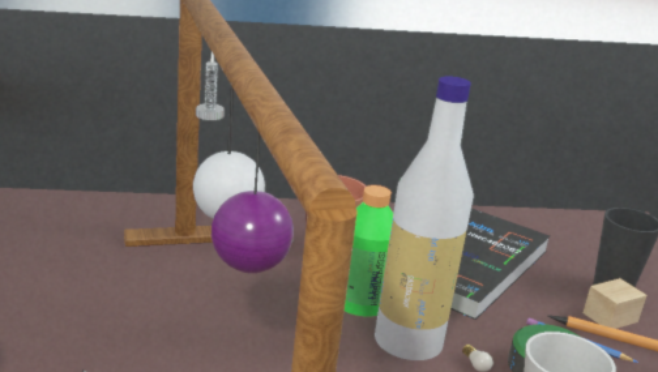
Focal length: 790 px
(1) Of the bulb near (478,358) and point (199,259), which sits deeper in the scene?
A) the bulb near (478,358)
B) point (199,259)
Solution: B)
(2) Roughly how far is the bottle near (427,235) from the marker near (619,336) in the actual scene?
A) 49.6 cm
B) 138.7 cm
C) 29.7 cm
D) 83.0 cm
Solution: C)
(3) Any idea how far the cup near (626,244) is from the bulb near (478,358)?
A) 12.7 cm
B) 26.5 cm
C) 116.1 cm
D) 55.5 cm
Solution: B)
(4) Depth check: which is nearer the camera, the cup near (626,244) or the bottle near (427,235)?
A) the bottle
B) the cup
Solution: A)
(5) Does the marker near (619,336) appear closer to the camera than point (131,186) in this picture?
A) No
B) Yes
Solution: B)
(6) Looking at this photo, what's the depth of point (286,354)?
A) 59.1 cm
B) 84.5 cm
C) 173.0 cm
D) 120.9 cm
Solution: B)
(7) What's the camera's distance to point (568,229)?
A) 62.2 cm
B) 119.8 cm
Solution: B)
